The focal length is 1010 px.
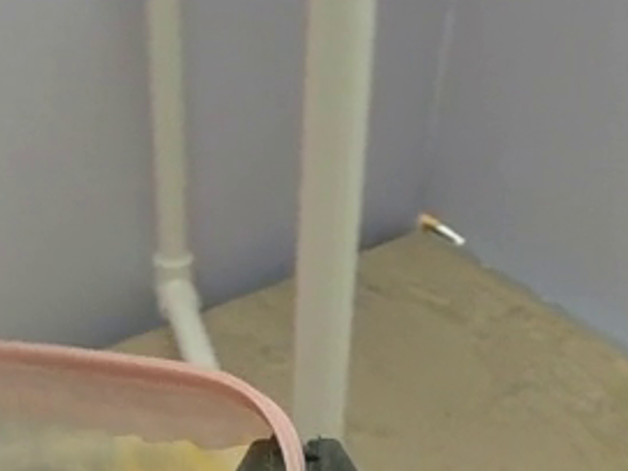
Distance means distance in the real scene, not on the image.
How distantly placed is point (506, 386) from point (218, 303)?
26.5 cm

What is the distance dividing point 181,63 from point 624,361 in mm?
425

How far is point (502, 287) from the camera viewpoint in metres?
0.903

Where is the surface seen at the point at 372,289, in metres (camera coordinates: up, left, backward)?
(-0.048, -0.052, -0.885)

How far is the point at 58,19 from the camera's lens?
68.0 centimetres

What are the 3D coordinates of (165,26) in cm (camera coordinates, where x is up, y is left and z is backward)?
(14.7, 10.5, -71.4)

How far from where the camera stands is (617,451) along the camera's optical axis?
71.9 centimetres

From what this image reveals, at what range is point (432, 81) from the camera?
94.6 centimetres

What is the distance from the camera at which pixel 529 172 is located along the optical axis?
2.930ft

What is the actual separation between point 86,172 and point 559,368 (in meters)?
0.400

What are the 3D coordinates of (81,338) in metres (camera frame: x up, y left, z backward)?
(-0.083, 0.187, -0.808)

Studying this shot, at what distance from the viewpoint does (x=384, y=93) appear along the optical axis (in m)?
0.911

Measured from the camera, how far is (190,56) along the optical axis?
0.756 m

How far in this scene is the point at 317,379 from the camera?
1.395ft

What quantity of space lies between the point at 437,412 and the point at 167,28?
34.1 centimetres

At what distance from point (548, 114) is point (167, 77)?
332 millimetres

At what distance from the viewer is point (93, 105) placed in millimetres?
726
